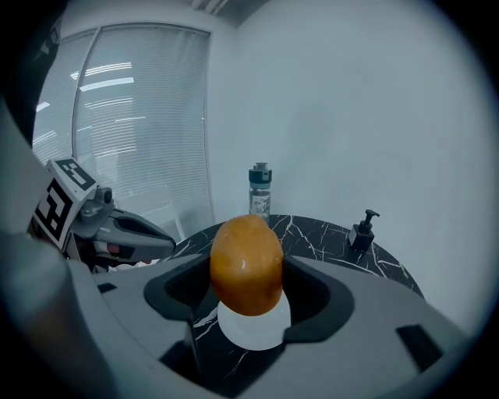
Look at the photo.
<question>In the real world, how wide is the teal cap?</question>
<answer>The teal cap: about 6.5 cm.</answer>
